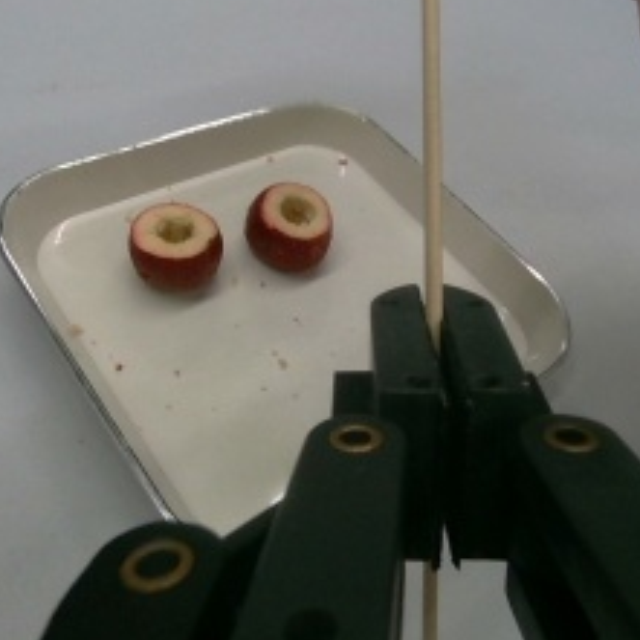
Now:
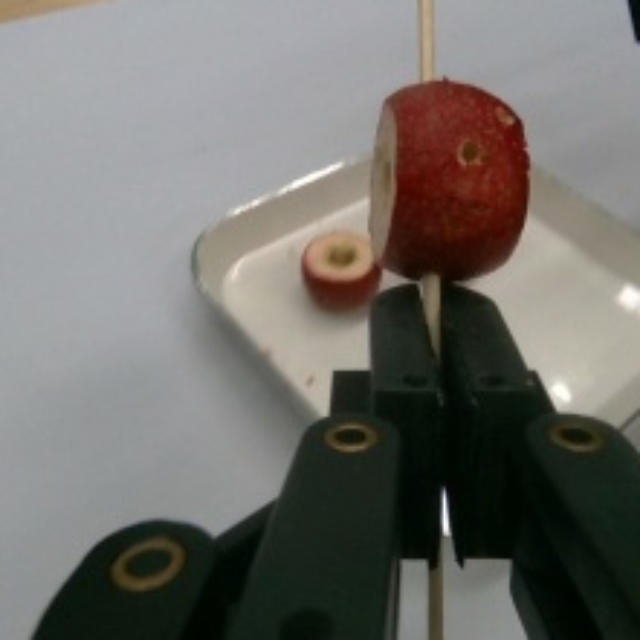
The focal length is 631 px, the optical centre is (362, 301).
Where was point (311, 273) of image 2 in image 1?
[139, 247]
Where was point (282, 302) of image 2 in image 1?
[107, 276]
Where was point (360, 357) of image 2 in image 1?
[183, 344]
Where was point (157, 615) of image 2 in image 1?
on the gripper
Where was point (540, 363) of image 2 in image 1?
hidden
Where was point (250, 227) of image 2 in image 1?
[80, 186]
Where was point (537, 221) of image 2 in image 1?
[404, 212]
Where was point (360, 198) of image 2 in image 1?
[218, 166]
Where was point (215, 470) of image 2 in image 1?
out of view
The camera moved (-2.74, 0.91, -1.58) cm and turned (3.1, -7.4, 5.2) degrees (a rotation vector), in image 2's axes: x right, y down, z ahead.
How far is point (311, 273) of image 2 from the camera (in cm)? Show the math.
Same point in image 1: (139, 247)
Lens distortion: small
Without the rotation = (139, 247) rotated by (-3.1, 7.4, -5.2) degrees = (225, 299)
Disparity in x = 225 - 311 = -86 px
Pixels from centre = 225 - 362 = -137 px
Depth = (focal length × move right - pixels from centre × move ahead) / disparity = (631 × (-2.74) - (-137) × (-1.58)) / (-86) = (-1728.94 - 216.46) / (-86) = -1945.4 / (-86) = 22.6 cm
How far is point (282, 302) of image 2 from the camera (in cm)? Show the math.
Same point in image 1: (107, 276)
Lens distortion: small
Without the rotation = (107, 276) rotated by (-3.1, 7.4, -5.2) degrees = (198, 329)
Disparity in x = 198 - 282 = -84 px
Pixels from centre = 198 - 362 = -164 px
Depth = (focal length × move right - pixels from centre × move ahead) / disparity = (631 × (-2.74) - (-164) × (-1.58)) / (-84) = (-1728.94 - 259.12) / (-84) = -1988.06 / (-84) = 23.7 cm
